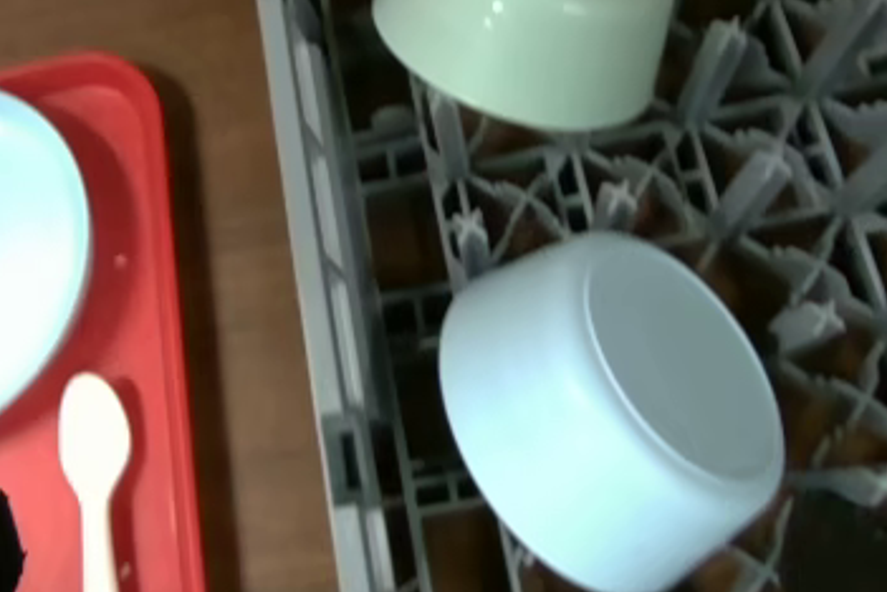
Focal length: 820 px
To center the gripper on the spoon @ x=94, y=433, go left or right?
Answer: Left
Tool tip moves 0.1 meters along its heading. Still short of the spoon @ x=94, y=433 afterwards? True or false?
Answer: True
